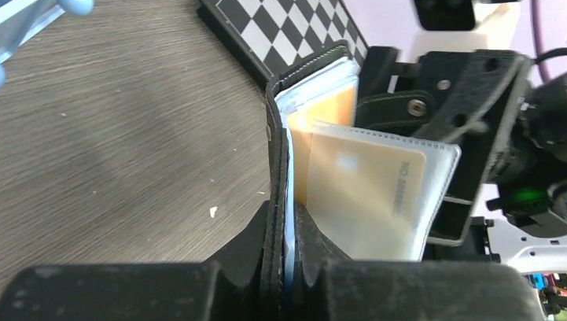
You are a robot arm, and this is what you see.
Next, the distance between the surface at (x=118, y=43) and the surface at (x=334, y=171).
208 mm
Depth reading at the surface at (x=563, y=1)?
525 mm
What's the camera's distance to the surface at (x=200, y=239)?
274 mm
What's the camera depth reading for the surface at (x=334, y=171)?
150 mm
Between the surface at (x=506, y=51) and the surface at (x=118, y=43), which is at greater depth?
the surface at (x=118, y=43)
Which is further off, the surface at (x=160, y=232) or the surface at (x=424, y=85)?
the surface at (x=160, y=232)
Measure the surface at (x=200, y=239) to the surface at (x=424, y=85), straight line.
200 mm
